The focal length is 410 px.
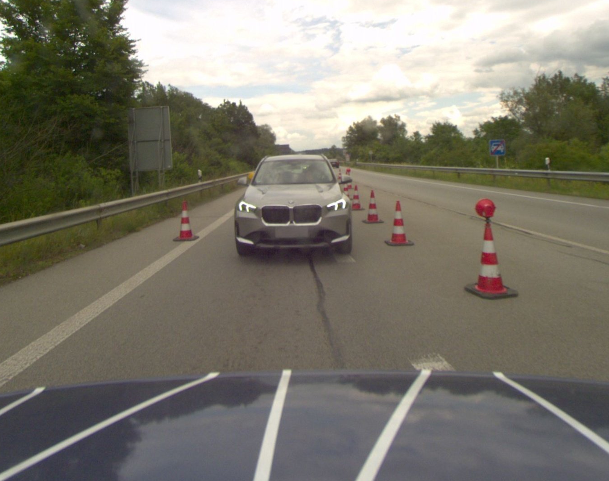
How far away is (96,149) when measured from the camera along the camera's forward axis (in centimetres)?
1554

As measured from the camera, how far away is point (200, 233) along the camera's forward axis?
9692 millimetres

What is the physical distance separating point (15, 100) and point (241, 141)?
34.9 m

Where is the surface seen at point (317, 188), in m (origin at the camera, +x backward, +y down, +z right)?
(-8.13, -1.06, 0.24)

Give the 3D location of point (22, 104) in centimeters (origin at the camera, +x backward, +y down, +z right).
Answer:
(-1386, -490, -1027)

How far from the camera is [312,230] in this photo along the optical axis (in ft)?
18.7

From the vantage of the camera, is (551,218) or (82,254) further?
(551,218)

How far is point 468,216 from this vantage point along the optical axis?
11.1 m

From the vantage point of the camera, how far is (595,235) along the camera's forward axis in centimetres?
834

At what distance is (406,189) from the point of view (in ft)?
65.8

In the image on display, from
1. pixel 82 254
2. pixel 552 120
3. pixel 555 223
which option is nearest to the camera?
pixel 82 254

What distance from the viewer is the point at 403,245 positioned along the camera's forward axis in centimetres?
732

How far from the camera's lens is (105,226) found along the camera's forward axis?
9366 millimetres

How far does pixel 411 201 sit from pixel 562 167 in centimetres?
1208

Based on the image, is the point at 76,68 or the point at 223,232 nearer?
the point at 223,232

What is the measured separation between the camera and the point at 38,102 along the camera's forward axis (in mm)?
12993

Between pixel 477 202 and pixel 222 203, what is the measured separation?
925 cm

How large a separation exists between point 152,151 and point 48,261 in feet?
29.9

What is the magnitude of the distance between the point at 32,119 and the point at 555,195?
18595mm

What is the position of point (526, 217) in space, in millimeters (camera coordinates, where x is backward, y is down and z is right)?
(-10762, -656, 5598)

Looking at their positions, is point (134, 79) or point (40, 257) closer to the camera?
point (40, 257)

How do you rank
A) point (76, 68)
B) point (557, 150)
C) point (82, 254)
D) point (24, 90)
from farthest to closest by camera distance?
point (557, 150), point (76, 68), point (24, 90), point (82, 254)

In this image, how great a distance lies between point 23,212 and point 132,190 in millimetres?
5549
